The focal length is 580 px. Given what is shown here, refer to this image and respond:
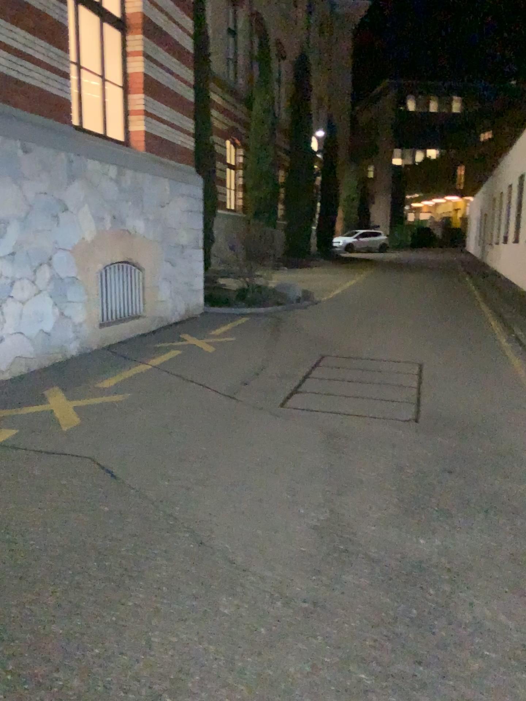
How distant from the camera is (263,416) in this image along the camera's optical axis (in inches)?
188

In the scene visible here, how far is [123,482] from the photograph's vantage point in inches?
138

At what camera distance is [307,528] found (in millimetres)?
3021

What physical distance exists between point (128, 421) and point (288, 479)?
154cm

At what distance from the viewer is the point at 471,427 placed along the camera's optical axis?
452 centimetres

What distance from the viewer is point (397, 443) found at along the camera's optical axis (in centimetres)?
422

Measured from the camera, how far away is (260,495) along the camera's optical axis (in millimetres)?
3379

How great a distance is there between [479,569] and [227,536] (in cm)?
121

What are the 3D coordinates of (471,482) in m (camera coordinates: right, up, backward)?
(1.30, -0.86, -3.60)

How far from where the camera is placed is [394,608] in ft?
7.88

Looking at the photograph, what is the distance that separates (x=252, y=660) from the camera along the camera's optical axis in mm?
2105

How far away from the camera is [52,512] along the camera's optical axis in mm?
3113

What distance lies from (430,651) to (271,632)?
0.60m

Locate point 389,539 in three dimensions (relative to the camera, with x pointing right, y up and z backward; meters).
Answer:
(0.64, -0.99, -2.93)

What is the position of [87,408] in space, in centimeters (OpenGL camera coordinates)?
(-146, -55, -487)

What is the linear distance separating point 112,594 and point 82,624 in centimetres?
20

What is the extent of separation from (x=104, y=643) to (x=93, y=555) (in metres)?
0.60
